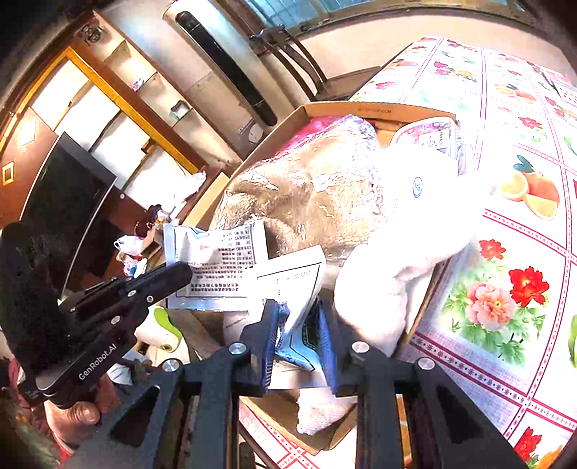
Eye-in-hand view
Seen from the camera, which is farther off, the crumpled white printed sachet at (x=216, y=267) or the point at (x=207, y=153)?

the point at (x=207, y=153)

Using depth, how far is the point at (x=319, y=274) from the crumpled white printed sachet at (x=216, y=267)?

0.080 m

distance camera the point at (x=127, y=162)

1.387 m

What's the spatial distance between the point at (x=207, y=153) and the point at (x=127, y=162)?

0.768 m

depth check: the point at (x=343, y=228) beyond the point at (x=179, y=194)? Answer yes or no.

no

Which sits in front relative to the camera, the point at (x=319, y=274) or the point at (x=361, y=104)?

the point at (x=319, y=274)

